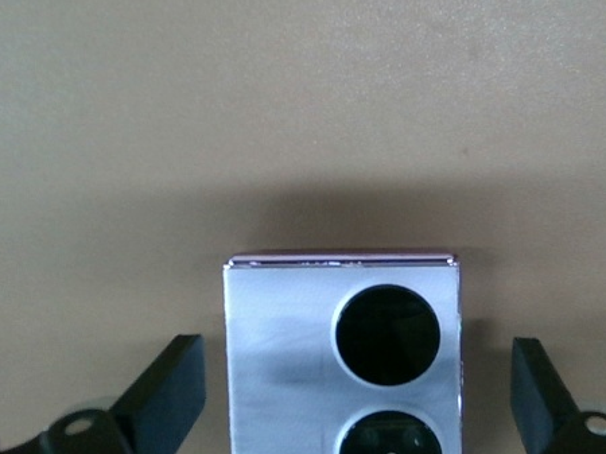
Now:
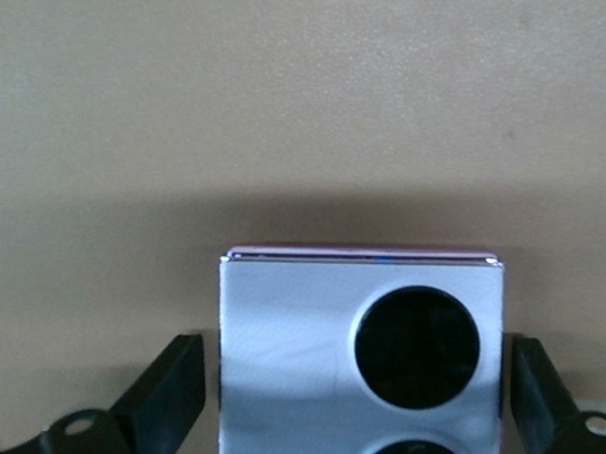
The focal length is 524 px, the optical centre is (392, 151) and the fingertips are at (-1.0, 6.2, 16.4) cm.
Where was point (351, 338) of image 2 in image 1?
[333, 328]
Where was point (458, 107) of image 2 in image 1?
[420, 129]
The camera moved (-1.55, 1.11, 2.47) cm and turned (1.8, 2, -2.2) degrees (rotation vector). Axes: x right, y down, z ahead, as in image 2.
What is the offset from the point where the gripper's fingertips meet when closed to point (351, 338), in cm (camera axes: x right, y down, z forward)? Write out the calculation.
Match in image 1: (333, 328)
Lens distortion: small
Without the rotation = (333, 328) rotated by (-1.8, -2, 2.2) degrees = (306, 345)
Parallax in x = 306 - 351 = -45 px
Pixels from centre = 306 - 392 = -86 px
Depth = (focal length · move right - pixels from centre · move ahead) / parallax = (524 · (-1.55) - (-86) · 2.47) / (-45) = (-812.2 - (-212.42)) / (-45) = -599.78 / (-45) = 13.3 cm
Right of the camera = (x - centre x) · depth / focal length = (351 - 392) · 13.3 / 524 = -1.0 cm
Down from the camera = (y - centre y) · depth / focal length = (338 - 151) · 13.3 / 524 = 4.7 cm
From the fingertips = (right, down, depth) - fingertips = (-1.0, 4.7, 13.3) - (-1.0, 6.2, 16.4) = (0.0, -1.5, -3.1) cm
If I closed now, would that point be between the fingertips? maybe
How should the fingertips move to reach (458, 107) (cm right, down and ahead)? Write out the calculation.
Match in image 1: (420, 129)
Lens distortion: small
Without the rotation = (420, 129) rotated by (-1.8, -2, 2.2) degrees = (402, 146)
Parallax in x = 402 - 458 = -56 px
Pixels from centre = 402 - 392 = 10 px
Depth = (focal length · move right - pixels from centre · move ahead) / parallax = (524 · (-1.55) - 10 · 2.47) / (-56) = (-812.2 - 24.7) / (-56) = -836.9 / (-56) = 14.9 cm
Right of the camera = (x - centre x) · depth / focal length = (458 - 392) · 14.9 / 524 = 1.9 cm
Down from the camera = (y - centre y) · depth / focal length = (107 - 151) · 14.9 / 524 = -1.3 cm
From the fingertips = (right, down, depth) - fingertips = (1.9, -1.3, 14.9) - (-1.0, 6.2, 16.4) = (2.9, -7.5, -1.5) cm
If I closed now, would that point be between the fingertips? no
